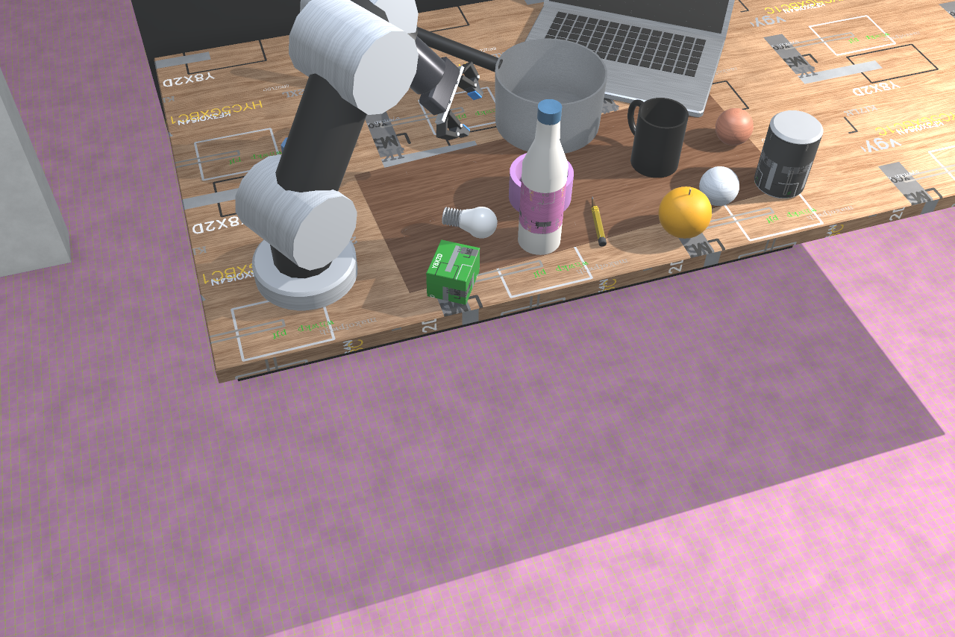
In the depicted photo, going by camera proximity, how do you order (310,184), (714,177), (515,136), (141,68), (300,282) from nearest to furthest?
(310,184) < (300,282) < (714,177) < (515,136) < (141,68)

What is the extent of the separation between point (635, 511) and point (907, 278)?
41.09 inches

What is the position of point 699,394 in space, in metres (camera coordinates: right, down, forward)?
(0.522, 0.180, 2.349)

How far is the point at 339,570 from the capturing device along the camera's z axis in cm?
204.6

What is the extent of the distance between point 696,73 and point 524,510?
3.243 feet

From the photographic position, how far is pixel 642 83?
1633 mm

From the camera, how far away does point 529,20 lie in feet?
5.806

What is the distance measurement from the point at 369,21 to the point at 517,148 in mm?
439

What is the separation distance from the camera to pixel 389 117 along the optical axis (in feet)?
5.204

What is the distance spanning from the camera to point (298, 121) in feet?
3.952

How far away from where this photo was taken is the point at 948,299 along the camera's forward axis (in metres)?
2.556

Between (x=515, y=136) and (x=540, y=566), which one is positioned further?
(x=540, y=566)

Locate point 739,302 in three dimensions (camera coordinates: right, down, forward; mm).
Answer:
(667, -41, 2541)

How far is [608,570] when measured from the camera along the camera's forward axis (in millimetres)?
2053

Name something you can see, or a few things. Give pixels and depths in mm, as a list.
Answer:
- pot [538,82]: 1623 mm
- bulb [471,221]: 1382 mm

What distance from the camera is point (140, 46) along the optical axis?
10.631 feet

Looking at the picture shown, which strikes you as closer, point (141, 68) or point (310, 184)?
point (310, 184)

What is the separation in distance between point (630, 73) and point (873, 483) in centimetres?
112.7
